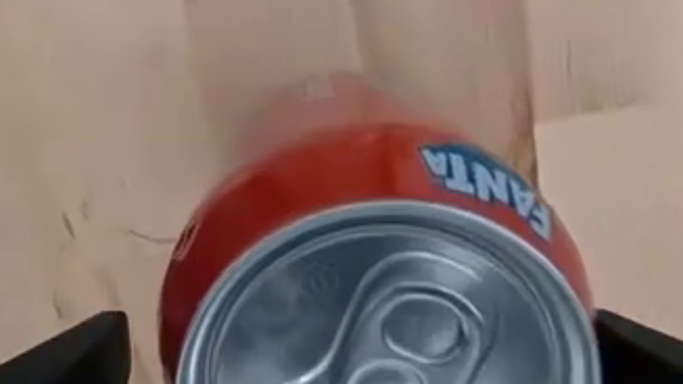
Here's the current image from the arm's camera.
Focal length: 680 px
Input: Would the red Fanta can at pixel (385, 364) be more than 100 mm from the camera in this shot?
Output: nope
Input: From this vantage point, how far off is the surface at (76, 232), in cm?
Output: Roughly 20.7 cm.
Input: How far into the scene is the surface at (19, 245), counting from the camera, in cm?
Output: Around 20.7 cm.
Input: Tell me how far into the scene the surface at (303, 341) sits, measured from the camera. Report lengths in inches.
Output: I'd say 3.4 in.
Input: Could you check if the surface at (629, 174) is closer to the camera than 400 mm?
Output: yep
